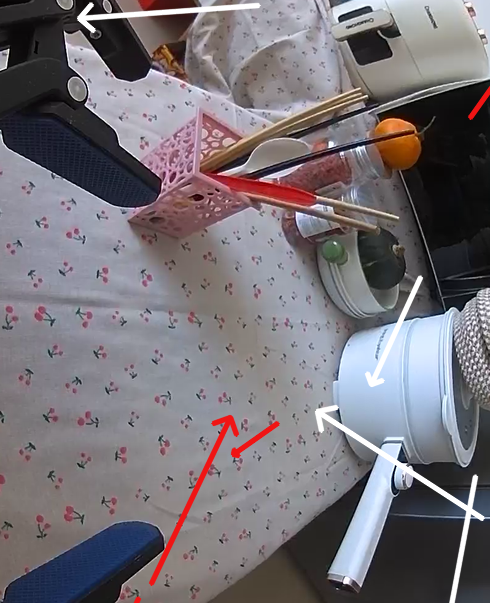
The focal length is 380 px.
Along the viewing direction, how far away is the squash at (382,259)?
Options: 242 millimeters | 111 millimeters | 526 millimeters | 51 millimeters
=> 526 millimeters
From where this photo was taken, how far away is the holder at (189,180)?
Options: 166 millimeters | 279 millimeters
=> 279 millimeters
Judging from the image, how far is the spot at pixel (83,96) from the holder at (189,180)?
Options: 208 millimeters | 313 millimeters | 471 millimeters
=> 208 millimeters
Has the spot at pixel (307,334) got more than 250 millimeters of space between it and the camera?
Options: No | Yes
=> Yes
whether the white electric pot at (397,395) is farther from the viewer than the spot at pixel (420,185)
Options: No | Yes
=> No
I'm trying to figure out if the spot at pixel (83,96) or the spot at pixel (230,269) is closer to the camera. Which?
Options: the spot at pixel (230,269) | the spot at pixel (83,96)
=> the spot at pixel (83,96)
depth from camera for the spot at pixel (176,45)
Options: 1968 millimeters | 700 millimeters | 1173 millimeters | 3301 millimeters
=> 700 millimeters
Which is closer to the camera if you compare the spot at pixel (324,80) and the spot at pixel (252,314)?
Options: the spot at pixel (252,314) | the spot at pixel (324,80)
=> the spot at pixel (252,314)
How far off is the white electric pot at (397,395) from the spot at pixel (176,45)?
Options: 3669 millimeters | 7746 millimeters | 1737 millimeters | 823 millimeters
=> 823 millimeters
